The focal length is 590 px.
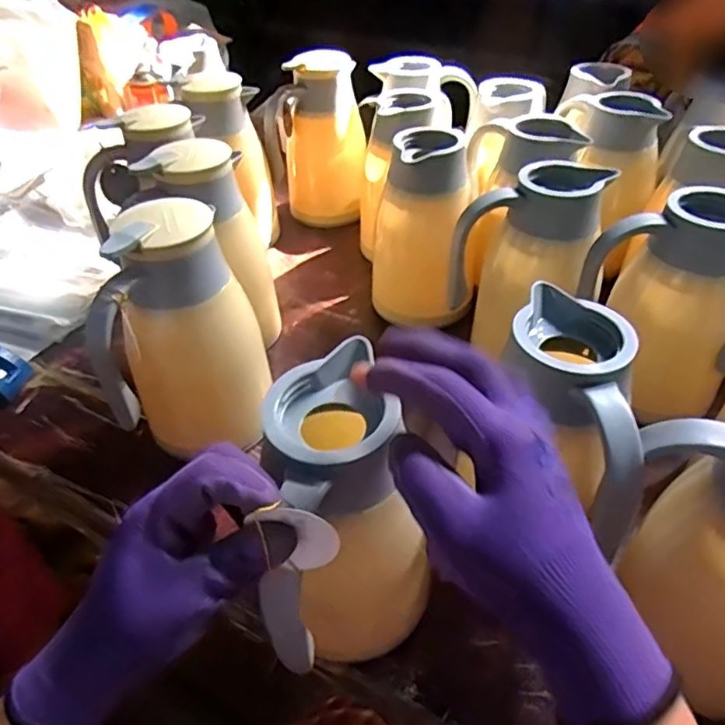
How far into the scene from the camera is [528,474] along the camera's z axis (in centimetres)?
24.2

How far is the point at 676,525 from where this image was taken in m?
0.408

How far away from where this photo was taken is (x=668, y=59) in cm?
136.7

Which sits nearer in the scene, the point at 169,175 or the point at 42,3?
the point at 169,175

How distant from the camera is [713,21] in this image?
1.325m

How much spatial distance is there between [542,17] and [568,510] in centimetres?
239.2

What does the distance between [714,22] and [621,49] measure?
0.683 feet

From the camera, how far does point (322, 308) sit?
0.826 meters

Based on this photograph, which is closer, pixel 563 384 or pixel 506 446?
pixel 506 446

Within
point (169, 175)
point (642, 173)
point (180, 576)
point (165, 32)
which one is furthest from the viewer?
point (165, 32)

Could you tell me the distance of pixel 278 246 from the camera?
3.194ft

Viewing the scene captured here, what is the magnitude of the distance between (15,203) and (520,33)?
1903 mm

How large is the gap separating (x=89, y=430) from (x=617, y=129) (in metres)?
0.762

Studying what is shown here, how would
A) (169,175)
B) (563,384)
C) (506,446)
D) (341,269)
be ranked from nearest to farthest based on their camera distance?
(506,446) < (563,384) < (169,175) < (341,269)

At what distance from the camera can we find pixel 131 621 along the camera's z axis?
26.9 cm

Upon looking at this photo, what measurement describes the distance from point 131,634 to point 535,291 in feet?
1.189

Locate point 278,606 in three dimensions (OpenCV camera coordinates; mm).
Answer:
(-46, 133, 320)

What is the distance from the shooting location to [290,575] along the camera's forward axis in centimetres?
31.2

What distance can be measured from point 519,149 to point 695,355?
0.322 metres

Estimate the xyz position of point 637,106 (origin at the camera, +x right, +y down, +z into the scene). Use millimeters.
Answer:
(359, -333, 766)

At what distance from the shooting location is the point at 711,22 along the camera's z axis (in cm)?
132.6

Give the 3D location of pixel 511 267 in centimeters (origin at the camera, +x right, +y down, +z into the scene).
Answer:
(16.7, -10.6, 65.8)

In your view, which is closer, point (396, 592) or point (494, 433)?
point (494, 433)
